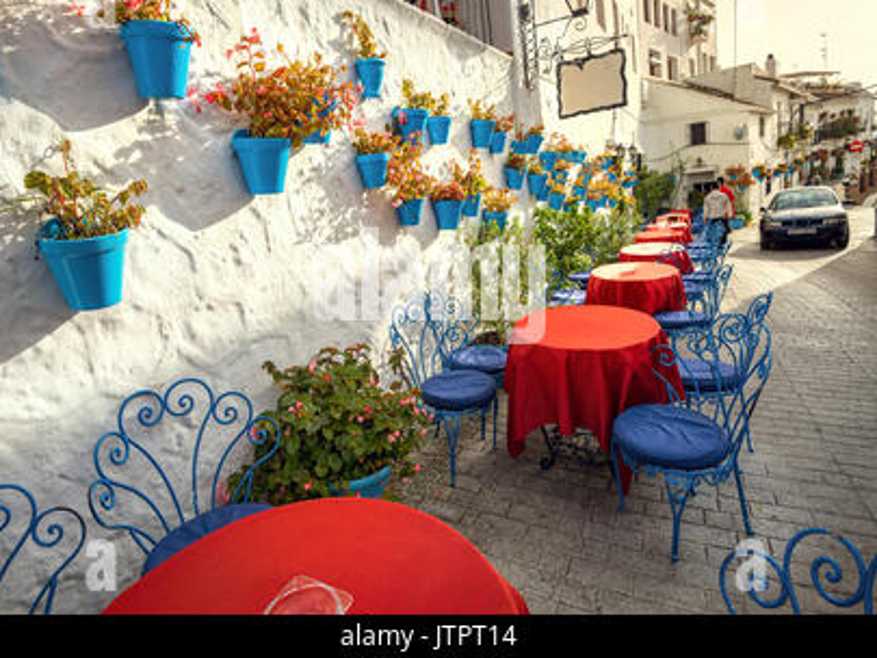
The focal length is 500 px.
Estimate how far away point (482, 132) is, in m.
5.46
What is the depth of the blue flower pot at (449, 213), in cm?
466.8
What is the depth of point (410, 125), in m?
4.24
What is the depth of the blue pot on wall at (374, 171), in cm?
373.8
